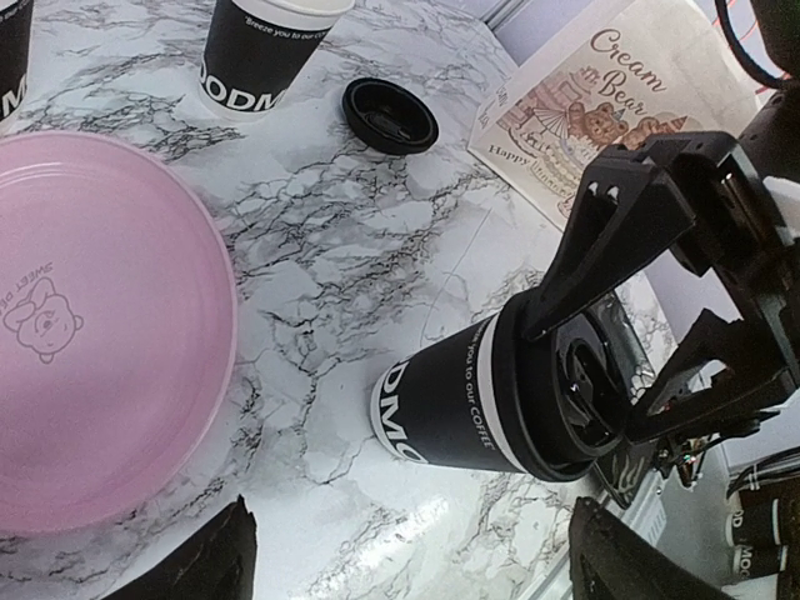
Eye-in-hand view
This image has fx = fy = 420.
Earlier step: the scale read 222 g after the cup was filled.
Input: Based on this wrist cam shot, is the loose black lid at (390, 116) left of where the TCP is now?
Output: yep
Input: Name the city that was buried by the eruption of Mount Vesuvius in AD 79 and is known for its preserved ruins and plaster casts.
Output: That city was Pompeii.
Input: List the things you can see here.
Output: Black and white paper cups, black lids, a pink plate, a bear-printed package, black grippers and a marble-patterned table.
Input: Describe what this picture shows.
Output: A black robotic gripper holds a tilted, lidded paper cup over a marble-patterned table, near a pink plate, other cups, a loose lid and a printed bear-themed package.
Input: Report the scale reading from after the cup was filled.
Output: The scale read 222 g.
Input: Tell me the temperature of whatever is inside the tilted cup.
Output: Can't tell from the photo.
